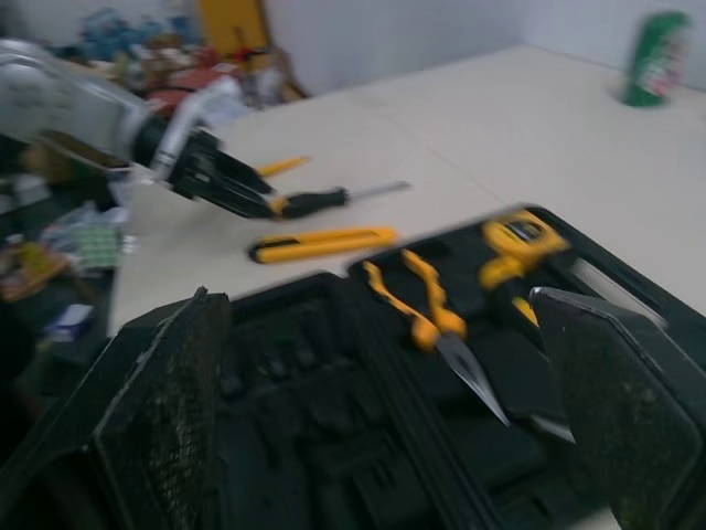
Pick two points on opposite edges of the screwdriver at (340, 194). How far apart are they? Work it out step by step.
Real size ≈ 14.5 cm
Edge pixels: (274, 211), (396, 181)
Size in the image = √((396 − 274)² + (211 − 181)²) = 126 px
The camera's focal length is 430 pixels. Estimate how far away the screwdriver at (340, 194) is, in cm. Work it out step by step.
Distance = focal length × real size ÷ size in the image = 430 × 14.5 ÷ 126 = 49.5 cm
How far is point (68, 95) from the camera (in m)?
0.352
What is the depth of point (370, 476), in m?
0.224
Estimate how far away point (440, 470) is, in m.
0.216
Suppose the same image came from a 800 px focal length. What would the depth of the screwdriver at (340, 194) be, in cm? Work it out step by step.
Distance = focal length × real size ÷ size in the image = 800 × 14.5 ÷ 126 = 92.1 cm
